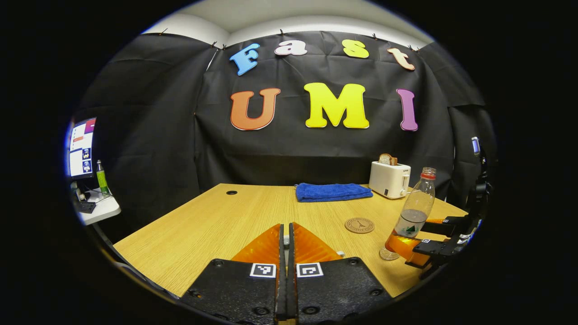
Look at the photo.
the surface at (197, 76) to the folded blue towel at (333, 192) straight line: 120.2 centimeters
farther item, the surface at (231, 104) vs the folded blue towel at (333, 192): The surface at (231, 104)
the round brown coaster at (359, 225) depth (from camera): 33.4 centimeters
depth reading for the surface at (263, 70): 71.2 centimeters
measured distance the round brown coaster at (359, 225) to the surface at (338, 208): 13.2 centimeters
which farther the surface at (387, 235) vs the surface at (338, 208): The surface at (338, 208)
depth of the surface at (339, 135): 67.5 centimeters
